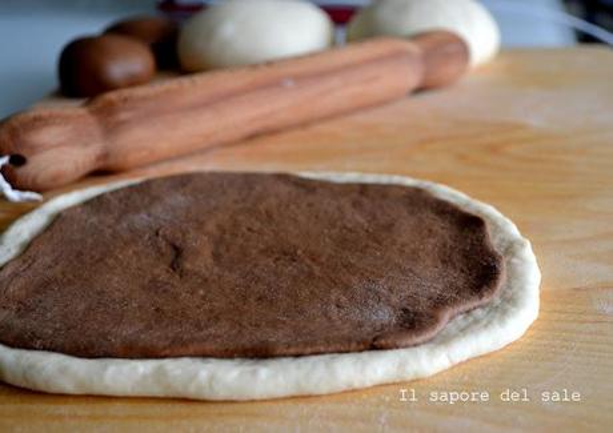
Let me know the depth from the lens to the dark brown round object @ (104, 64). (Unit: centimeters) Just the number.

83.5

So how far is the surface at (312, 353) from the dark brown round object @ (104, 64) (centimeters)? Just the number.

34.2

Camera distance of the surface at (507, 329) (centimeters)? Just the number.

58.3

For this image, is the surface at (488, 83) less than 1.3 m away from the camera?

Yes

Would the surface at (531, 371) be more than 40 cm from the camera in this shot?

Yes

